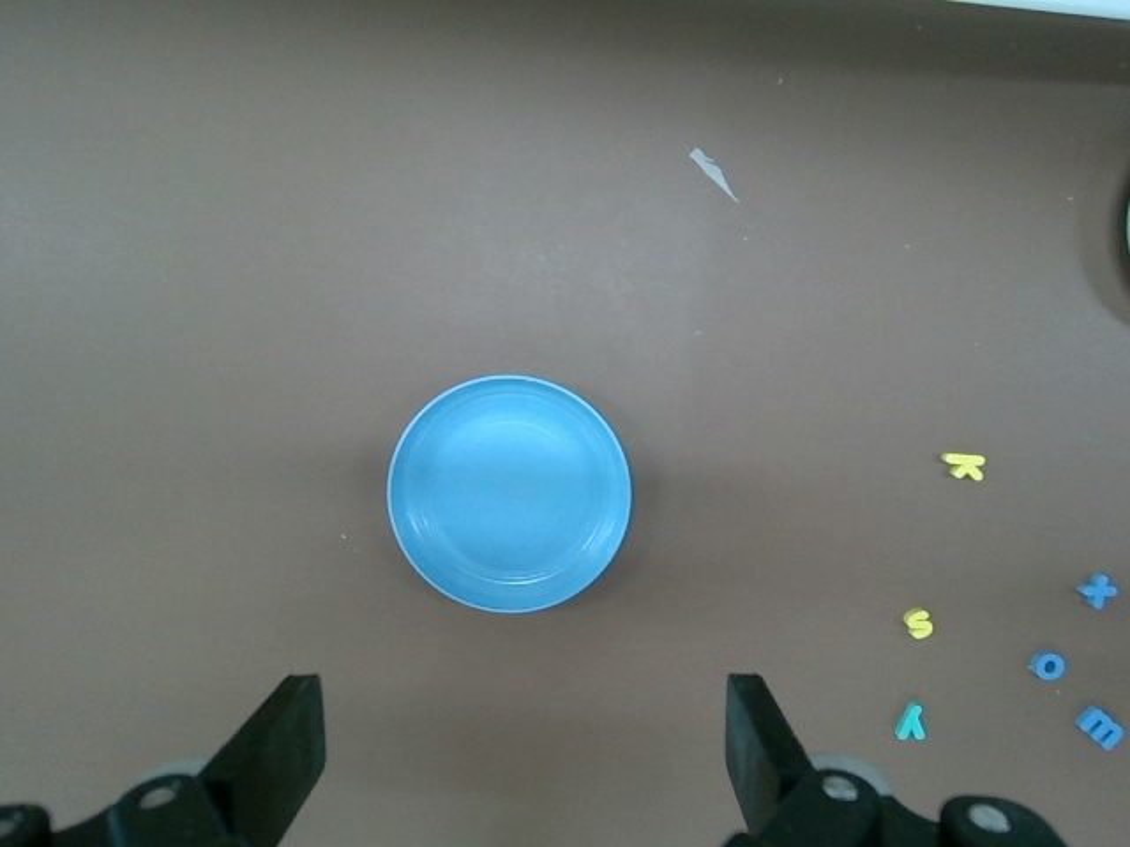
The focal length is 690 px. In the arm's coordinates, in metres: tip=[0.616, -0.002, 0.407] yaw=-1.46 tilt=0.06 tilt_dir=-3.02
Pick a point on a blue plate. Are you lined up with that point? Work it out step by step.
Blue plate: pixel (507, 475)
Spot straight below the gripper: (558, 433)
Gap right in the image ~ -0.043 m
Gap up in the image ~ -0.035 m
Image right, in the arm's axes = (cos(yaw), sin(yaw)) = (cos(-1.46), sin(-1.46)) = (0.111, -0.994)
Image up, in the arm's axes = (-sin(yaw), cos(yaw)) = (0.994, 0.111)
Move = gap right * image right + gap up * image up = -0.043 * (0.111, -0.994) + (-0.035) * (0.994, 0.111) = (-0.040, 0.039) m
New position = tip + move = (0.616, -0.002) + (-0.040, 0.039) = (0.576, 0.037) m
Distance to move = sqrt((-0.040)**2 + 0.039**2) = 0.056 m
Lined up (within 0.02 m)? 0.056 >= 0.02, so no
